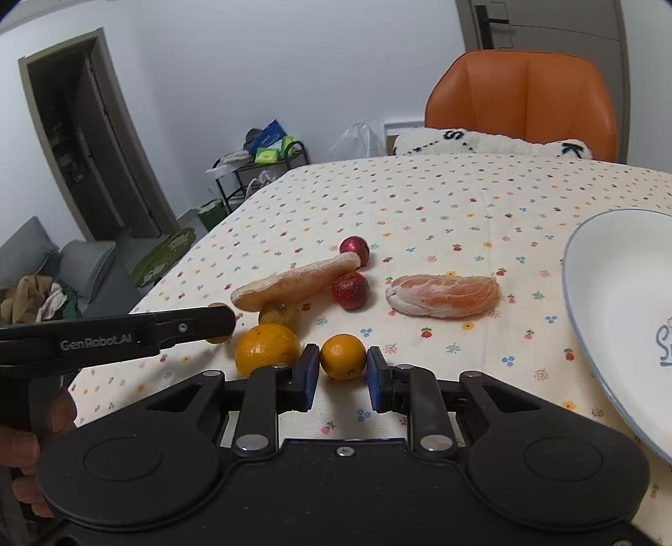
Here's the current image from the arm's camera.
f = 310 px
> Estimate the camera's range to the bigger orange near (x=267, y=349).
Close to 159 millimeters.
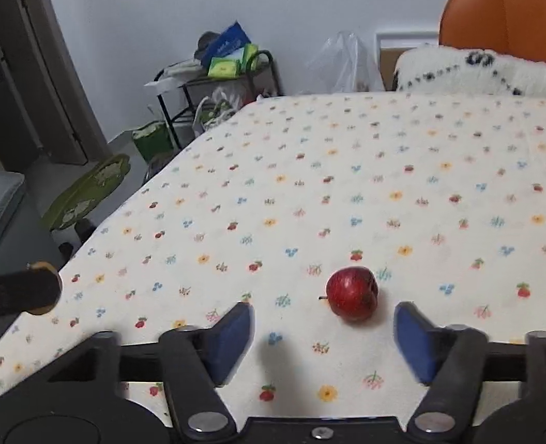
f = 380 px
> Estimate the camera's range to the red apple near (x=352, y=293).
Close to 159 millimeters.
